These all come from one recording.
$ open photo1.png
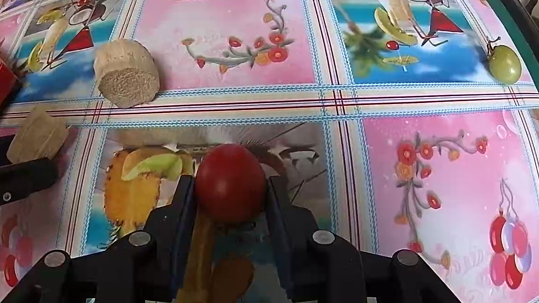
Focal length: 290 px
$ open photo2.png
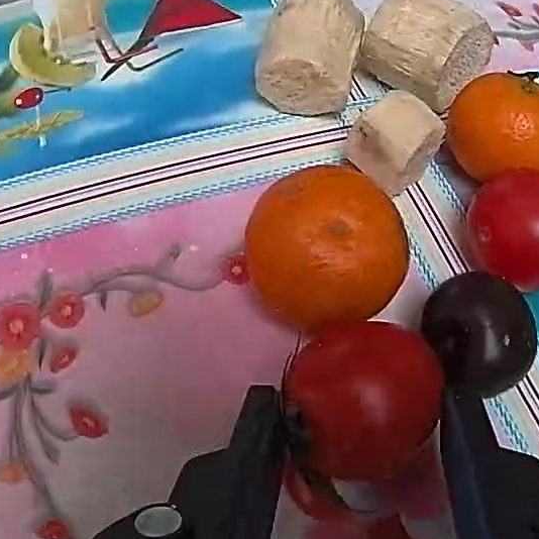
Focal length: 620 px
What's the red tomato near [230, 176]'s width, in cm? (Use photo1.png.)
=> 2.8
